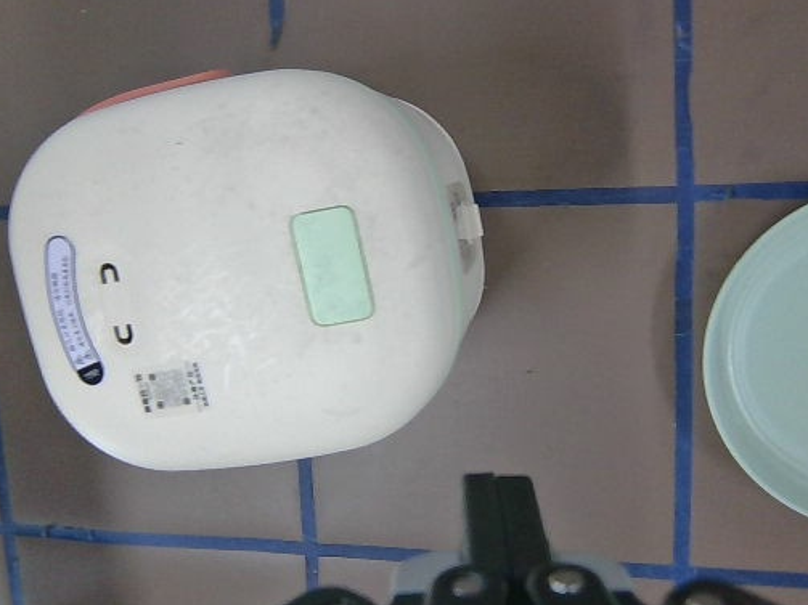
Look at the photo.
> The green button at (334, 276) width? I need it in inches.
approximately 1 inch
